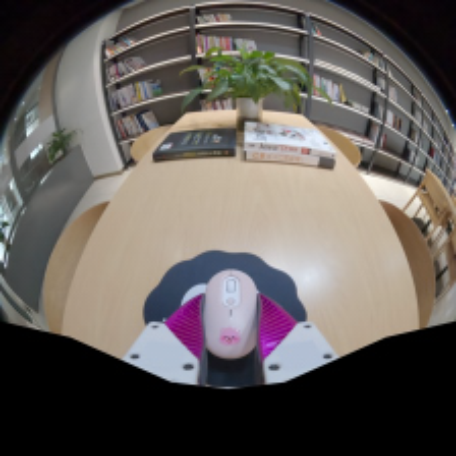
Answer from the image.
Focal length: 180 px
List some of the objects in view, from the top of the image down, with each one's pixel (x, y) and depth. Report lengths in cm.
1. white book: [147, 117]; 162.3 cm
2. white book: [257, 135]; 45.2 cm
3. wooden chair: [336, 139]; 72.5 cm
4. black book: [206, 141]; 48.1 cm
5. wooden chair: [147, 141]; 76.7 cm
6. white book: [251, 155]; 43.8 cm
7. dark gray mouse pad: [165, 298]; 22.4 cm

